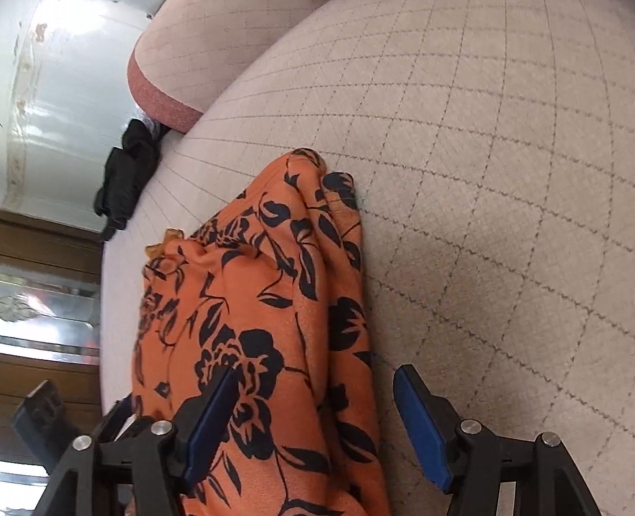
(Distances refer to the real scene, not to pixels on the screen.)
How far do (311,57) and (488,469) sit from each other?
1.137 ft

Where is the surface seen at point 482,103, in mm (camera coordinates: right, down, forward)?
(94, -91, 132)

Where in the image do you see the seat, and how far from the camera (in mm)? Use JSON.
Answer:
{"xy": [523, 193], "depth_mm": 110}

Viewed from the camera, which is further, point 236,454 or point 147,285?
point 147,285

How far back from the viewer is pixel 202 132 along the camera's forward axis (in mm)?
422

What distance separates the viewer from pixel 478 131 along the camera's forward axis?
0.433ft

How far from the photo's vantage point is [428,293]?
0.436ft

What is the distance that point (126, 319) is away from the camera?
1.500 feet

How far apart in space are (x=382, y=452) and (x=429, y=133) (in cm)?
17.7

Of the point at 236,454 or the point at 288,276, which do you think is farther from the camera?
the point at 288,276

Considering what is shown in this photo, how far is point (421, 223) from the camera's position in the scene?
144 mm

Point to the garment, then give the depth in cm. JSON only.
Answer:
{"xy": [260, 317], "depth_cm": 13.8}

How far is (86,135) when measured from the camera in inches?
27.87

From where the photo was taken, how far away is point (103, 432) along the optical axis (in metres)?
0.203

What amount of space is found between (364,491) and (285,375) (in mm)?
65

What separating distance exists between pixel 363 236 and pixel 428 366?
8.0 centimetres

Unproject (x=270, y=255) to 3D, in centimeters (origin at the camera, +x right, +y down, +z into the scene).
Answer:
(-2.6, -0.2, 16.1)

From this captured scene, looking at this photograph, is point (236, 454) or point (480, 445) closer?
point (480, 445)

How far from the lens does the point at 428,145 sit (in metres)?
0.151
